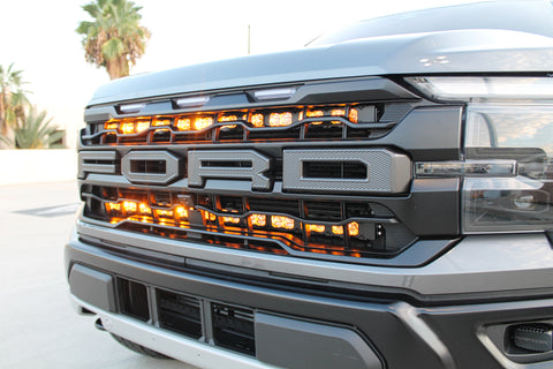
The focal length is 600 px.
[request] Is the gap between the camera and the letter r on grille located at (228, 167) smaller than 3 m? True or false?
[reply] True.
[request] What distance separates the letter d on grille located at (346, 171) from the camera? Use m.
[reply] ~1.28 m.
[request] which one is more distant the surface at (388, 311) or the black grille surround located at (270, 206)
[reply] The black grille surround located at (270, 206).
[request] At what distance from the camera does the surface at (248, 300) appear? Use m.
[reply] ~1.34 m.
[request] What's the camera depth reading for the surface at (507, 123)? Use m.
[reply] ~1.20 m.
